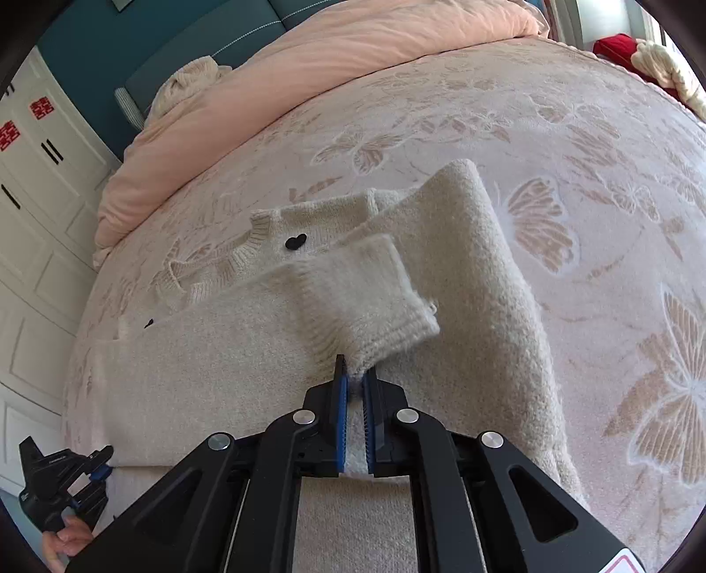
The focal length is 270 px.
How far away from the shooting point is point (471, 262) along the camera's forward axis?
0.409ft

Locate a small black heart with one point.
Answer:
[294,241]

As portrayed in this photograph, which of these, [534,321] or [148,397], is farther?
[148,397]

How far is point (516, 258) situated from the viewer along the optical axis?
0.504 ft

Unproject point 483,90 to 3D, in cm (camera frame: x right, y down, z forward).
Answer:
(20.0, -31.9, 29.7)

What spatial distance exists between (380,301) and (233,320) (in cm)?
11.6

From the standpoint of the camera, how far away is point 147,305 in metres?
0.296

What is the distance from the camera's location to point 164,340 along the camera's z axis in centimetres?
21.0

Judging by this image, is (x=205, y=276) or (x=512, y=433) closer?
(x=512, y=433)

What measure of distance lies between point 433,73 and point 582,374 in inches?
22.62

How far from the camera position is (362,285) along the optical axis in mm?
148

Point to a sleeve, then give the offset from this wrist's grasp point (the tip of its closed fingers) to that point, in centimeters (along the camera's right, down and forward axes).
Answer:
(366, 287), offset (0.5, -4.2, 1.7)

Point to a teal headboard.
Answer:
(185, 48)

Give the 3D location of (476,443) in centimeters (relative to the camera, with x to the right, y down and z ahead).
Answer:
(3.5, 4.2, 6.5)

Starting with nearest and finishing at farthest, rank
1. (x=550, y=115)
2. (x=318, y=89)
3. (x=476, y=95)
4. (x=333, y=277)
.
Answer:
(x=333, y=277)
(x=550, y=115)
(x=476, y=95)
(x=318, y=89)

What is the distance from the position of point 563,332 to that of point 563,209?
102 millimetres

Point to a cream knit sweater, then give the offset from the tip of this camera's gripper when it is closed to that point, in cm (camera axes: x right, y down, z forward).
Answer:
(230, 366), offset (-8.5, 1.0, 4.0)

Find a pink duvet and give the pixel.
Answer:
(353, 48)

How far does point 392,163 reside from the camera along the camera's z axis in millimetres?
251

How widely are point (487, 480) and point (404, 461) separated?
0.024 meters

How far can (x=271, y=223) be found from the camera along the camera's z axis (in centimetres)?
24.2

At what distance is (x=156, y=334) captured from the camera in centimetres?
21.9
